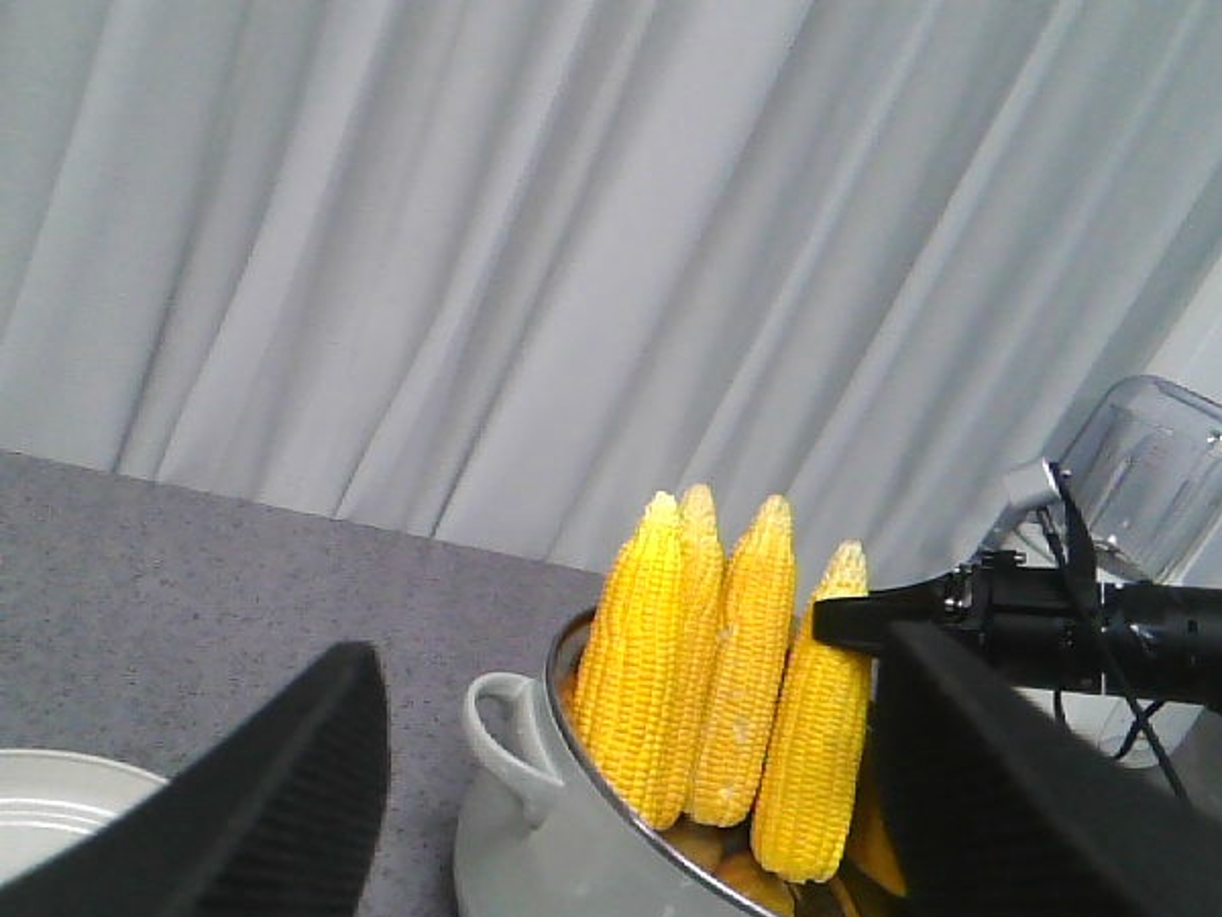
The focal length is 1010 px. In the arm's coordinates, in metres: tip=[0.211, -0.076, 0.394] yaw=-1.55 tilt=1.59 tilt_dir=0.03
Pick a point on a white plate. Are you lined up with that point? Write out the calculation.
White plate: at (62, 795)
Spot straight below the gripper: below the image
Error right in the image ≈ -0.124 m
Error up in the image ≈ 0.263 m
Image right, in the arm's axes = (cos(yaw), sin(yaw)) = (cos(-1.55), sin(-1.55)) = (0.021, -1.000)
Image up, in the arm's axes = (-sin(yaw), cos(yaw)) = (1.000, 0.021)
Move = error right × image right + error up × image up = -0.124 × (0.021, -1.000) + 0.263 × (1.000, 0.021) = (0.260, 0.130) m
Goal = tip + move = (0.211, -0.076) + (0.260, 0.130) = (0.471, 0.054) m
Length of the move = √(0.260² + 0.130²) = 0.291 m
Lined up (within 0.02 m)? 0.291 ≥ 0.02, so no
